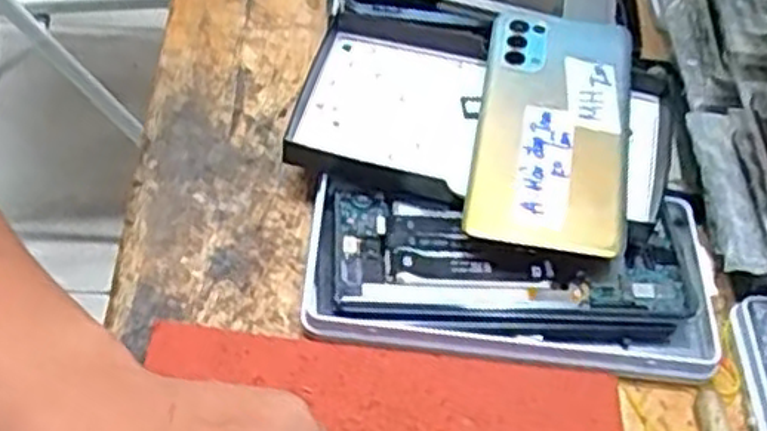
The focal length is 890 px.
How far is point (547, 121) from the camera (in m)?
0.434
